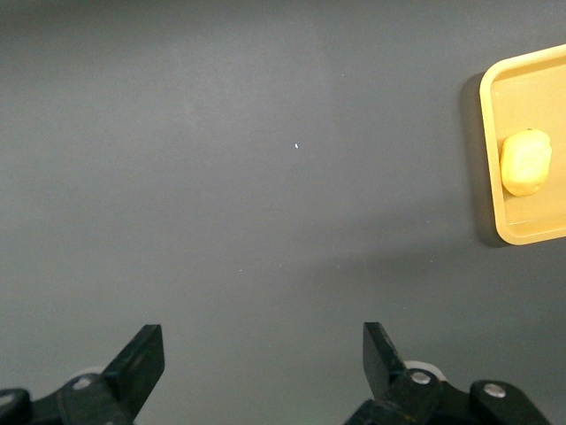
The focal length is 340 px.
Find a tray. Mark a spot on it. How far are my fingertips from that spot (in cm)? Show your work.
Where the fingertips would meet: pixel (264, 346), depth: about 16.4 cm
Tray: pixel (523, 88), depth: about 48.7 cm
Ahead = object depth - fingertip depth = 48.7 - 16.4 = 32.3 cm
Right of the fingertips: about 35.2 cm
Down from the fingertips: about -24.6 cm
Straight-line distance = sqrt(ahead^2 + right^2 + down^2) = sqrt(32.3^2 + 35.2^2 + (-24.6)^2) = 53.7 cm
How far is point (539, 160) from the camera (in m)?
0.460
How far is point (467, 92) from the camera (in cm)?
49.5
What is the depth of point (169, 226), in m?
0.562
